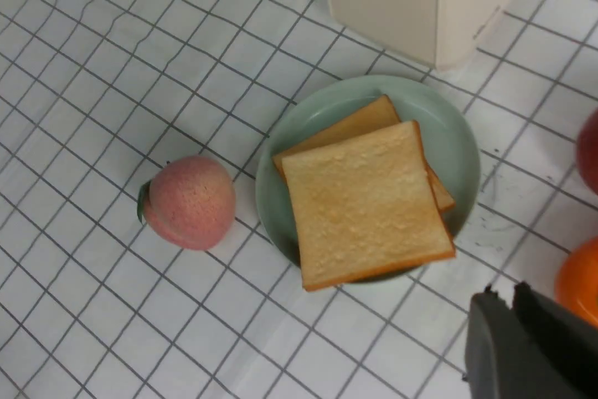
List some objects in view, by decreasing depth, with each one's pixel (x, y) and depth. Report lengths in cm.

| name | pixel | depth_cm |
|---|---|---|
| toasted bread slice | [381, 113] | 42.9 |
| green plate | [451, 149] | 41.5 |
| pink peach | [190, 203] | 39.7 |
| toasted bread slice | [364, 206] | 39.1 |
| beige box | [440, 35] | 36.1 |

